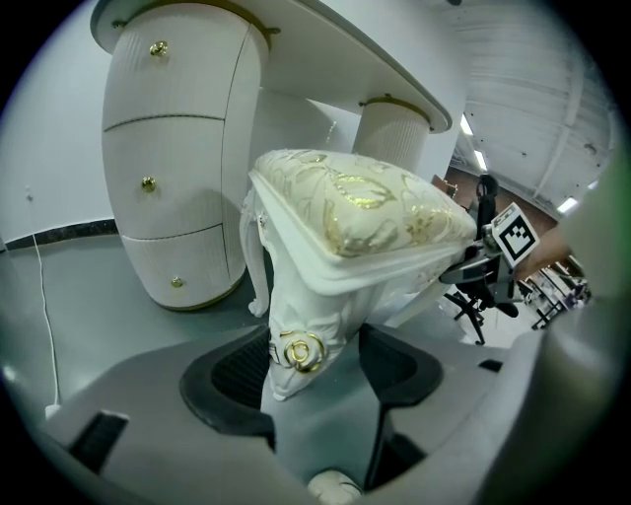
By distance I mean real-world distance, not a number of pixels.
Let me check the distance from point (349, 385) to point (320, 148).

1041 millimeters

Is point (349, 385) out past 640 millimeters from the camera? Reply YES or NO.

NO

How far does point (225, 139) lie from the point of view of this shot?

241 millimeters

